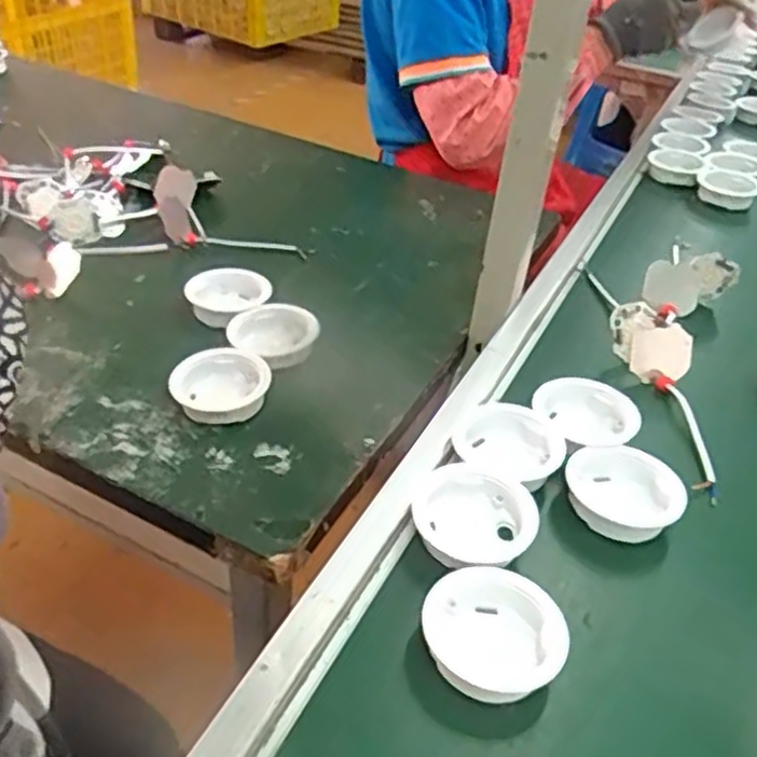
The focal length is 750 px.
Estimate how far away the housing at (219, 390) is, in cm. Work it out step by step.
Opposite edges: (168, 384), (271, 384)
Physical span ≈ 7.8 cm
Span in pixels = 271 - 168 = 103 px
Depth = focal length * physical span / span in pixels = 750 * 7.8 / 103 = 56.8 cm
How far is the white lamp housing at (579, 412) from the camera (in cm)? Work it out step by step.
Opposite edges: (532, 409), (638, 409)
Physical span ≈ 7.7 cm
Span in pixels = 638 - 532 = 106 px
Depth = focal length * physical span / span in pixels = 750 * 7.7 / 106 = 54.5 cm
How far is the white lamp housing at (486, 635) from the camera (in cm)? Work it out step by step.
Opposite edges: (421, 632), (569, 632)
Physical span ≈ 7.8 cm
Span in pixels = 569 - 421 = 148 px
Depth = focal length * physical span / span in pixels = 750 * 7.8 / 148 = 39.5 cm
